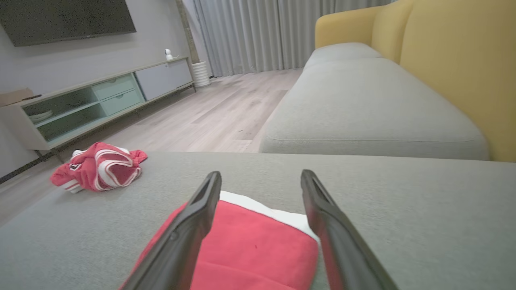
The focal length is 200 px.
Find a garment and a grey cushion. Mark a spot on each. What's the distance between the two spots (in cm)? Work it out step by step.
Garment: at (102, 168), depth ≈ 35.1 cm
Grey cushion: at (359, 109), depth ≈ 55.9 cm
Gap across the image ≈ 58.8 cm
Depth gap = 55.9 - 35.1 = 20.8 cm
Distance = √(gap across the image² + depth gap²) = √(58.8² + 20.8²) = 62.4 cm
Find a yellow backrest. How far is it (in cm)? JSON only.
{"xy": [459, 38], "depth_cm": 57.5}
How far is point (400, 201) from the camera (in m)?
0.247
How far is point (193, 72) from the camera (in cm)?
302.2
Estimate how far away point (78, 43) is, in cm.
184.0
